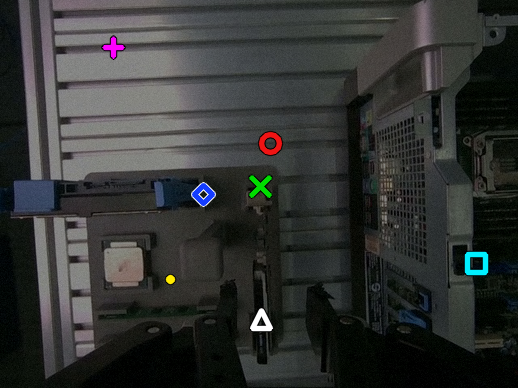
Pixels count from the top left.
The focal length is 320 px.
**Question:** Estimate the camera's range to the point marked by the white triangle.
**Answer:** About 29.0 centimeters

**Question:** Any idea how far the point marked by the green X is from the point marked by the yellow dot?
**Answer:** About 15.0 centimeters

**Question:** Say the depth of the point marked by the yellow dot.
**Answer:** About 36.1 centimeters

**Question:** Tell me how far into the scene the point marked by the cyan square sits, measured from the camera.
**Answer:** About 35.4 centimeters

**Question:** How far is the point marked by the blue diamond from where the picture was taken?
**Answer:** About 32.2 centimeters

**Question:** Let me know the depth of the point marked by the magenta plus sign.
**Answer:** About 36.2 centimeters

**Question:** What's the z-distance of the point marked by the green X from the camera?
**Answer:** About 32.4 centimeters

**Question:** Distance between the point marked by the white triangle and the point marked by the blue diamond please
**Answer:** About 13.2 centimeters

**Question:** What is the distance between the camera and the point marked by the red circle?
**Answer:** About 36.7 centimeters

